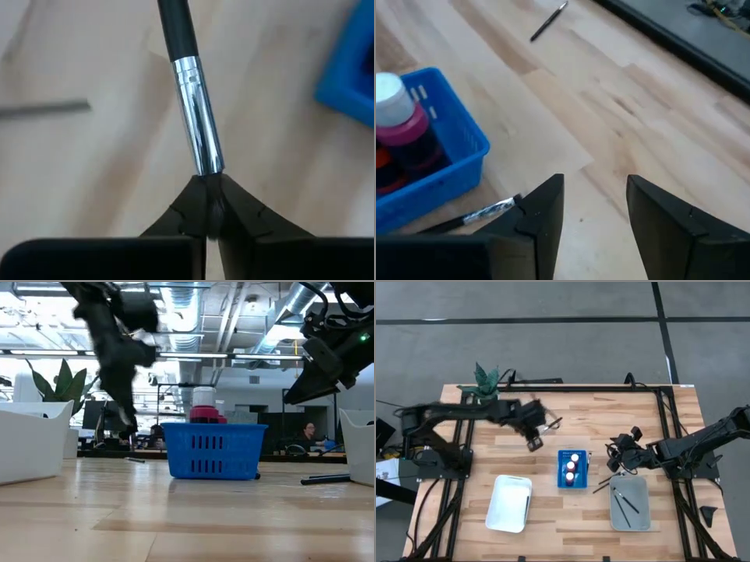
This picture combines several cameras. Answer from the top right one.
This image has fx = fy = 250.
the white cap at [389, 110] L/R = left
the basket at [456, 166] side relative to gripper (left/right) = left
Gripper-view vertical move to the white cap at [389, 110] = up
